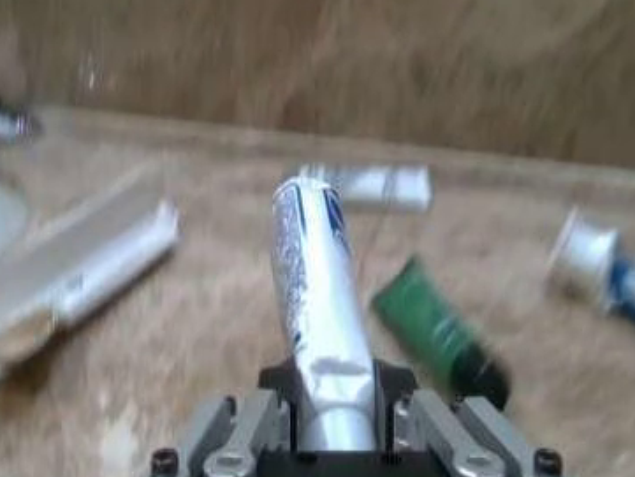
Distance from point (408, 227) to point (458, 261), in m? 0.050 metres.
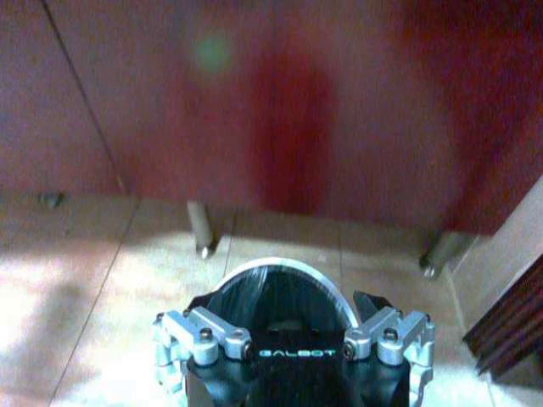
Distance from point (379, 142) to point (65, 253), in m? 0.820 metres.
